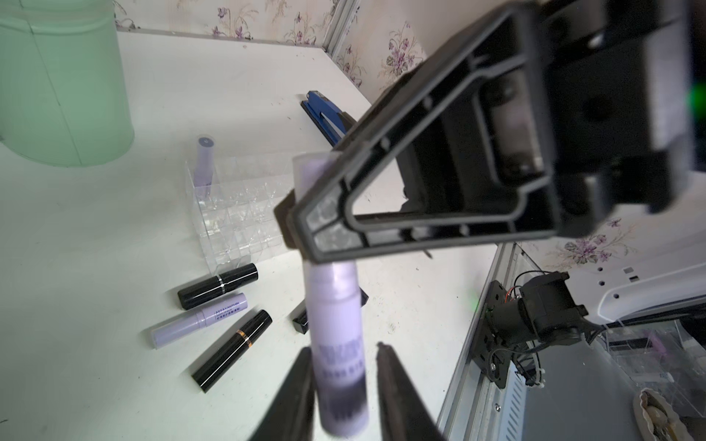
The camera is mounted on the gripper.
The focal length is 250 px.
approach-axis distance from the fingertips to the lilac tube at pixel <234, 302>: 13.1 cm
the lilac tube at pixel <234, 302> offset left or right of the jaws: left by 12.0 cm
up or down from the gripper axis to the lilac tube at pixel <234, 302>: down
